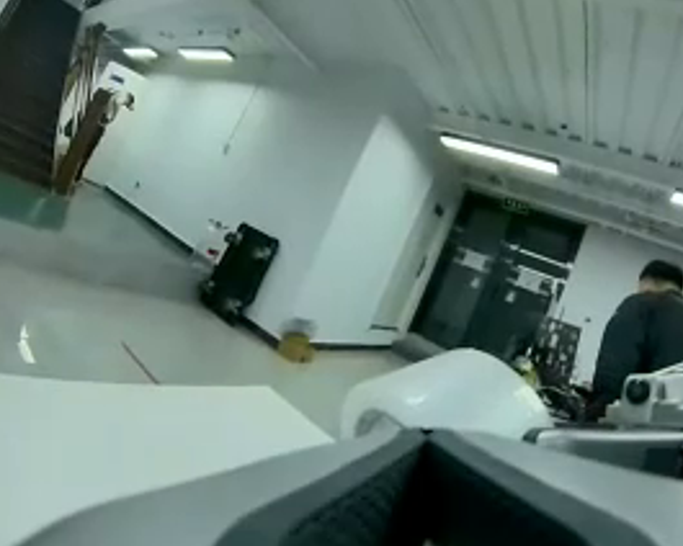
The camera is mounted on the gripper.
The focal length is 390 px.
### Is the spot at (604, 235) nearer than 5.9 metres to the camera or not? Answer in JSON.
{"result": true}

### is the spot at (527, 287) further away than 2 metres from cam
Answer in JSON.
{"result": true}

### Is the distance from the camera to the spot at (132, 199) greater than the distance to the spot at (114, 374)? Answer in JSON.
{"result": true}

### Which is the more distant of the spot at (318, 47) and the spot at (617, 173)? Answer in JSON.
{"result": "spot at (318, 47)"}

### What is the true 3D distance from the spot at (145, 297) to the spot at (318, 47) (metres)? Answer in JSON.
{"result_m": 1.88}

